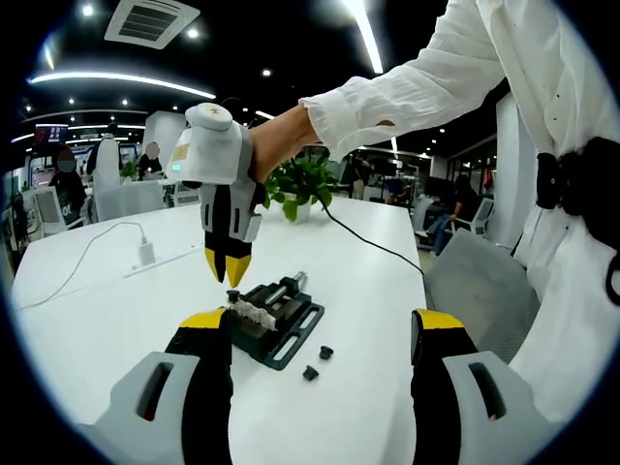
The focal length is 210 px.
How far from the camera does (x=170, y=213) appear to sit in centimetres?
85.3

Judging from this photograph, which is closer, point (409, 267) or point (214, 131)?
point (214, 131)

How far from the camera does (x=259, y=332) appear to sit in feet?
0.695

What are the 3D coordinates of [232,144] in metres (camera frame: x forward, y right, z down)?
(0.160, -0.073, -0.072)

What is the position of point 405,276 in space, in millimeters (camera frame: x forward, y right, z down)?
(491, 235, 133)

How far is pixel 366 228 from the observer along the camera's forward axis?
3.058 feet

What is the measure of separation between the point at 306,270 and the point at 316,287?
7.8cm

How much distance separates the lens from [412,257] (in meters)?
0.624

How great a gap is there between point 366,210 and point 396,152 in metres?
4.833

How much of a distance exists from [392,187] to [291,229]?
3.896 meters

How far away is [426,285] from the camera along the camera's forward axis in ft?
1.421

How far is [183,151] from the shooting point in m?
0.138

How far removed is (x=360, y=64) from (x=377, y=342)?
11.223ft

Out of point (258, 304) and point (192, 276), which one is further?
point (192, 276)

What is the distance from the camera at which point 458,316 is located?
0.266 meters

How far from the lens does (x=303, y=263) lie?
1.709ft

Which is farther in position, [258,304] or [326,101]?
[258,304]
